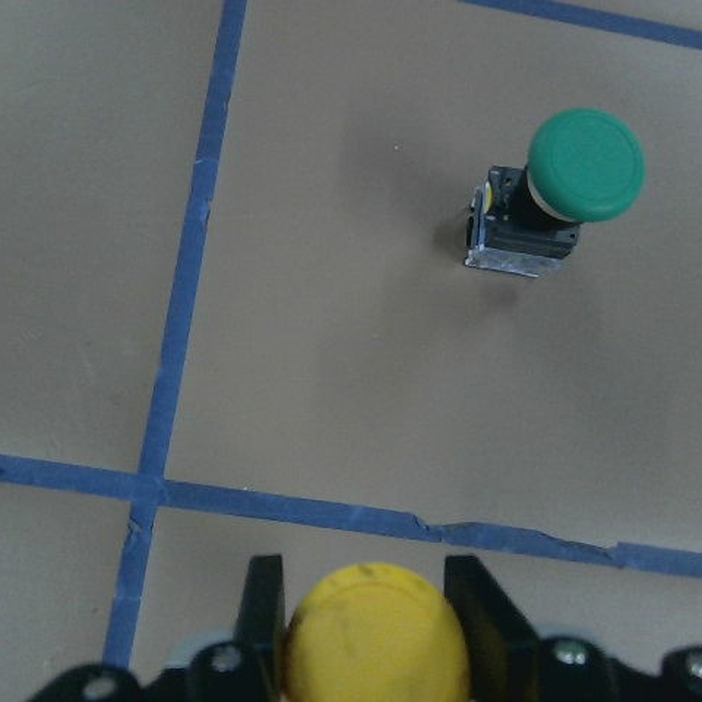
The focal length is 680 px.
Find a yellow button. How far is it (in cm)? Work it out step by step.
Location: (376, 635)
Endpoints: (288, 632), (461, 632)
Span in pixels = 461 - 288 = 173 px
Real span ≈ 3.4 cm
Depth = focal length * real span / span in pixels = 680 * 3.4 / 173 = 13.4 cm
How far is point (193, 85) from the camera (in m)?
0.289
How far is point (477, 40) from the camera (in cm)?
30.8
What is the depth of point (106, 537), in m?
0.248
